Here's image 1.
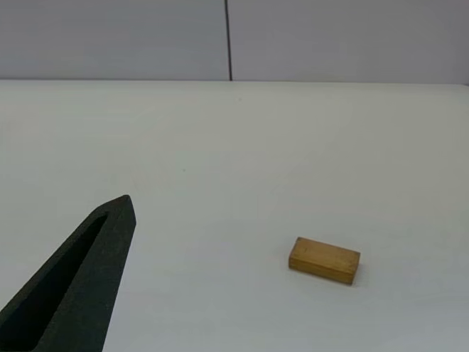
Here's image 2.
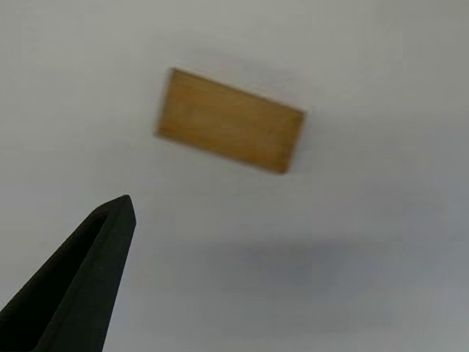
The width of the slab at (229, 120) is 29 mm.
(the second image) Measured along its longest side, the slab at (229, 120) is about 60 mm.
